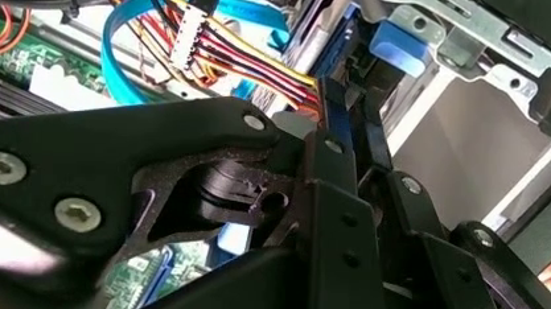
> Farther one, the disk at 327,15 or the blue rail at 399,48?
the disk
